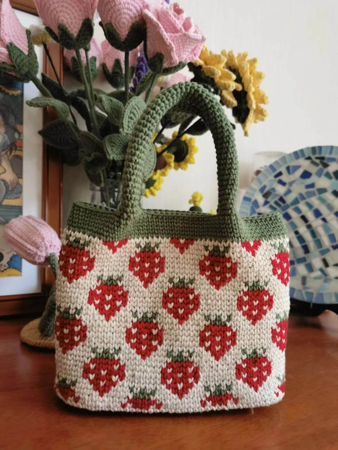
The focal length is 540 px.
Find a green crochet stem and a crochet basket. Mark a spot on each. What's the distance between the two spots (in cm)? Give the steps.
Green crochet stem: pixel (87, 92), depth ≈ 62.0 cm
Crochet basket: pixel (172, 292), depth ≈ 50.2 cm
Offset in the image plane ≈ 23.8 cm
Depth offset = 62.0 - 50.2 = 11.8 cm
Total distance = sqrt(offset in the image plane^2 + depth offset^2) = sqrt(23.8^2 + 11.8^2) = 26.6 cm
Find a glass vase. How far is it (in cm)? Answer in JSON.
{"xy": [107, 192], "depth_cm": 65.9}
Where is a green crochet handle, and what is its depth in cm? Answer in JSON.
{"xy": [147, 129], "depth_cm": 48.9}
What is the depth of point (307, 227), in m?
0.80
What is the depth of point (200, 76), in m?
0.65
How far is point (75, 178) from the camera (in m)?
0.78
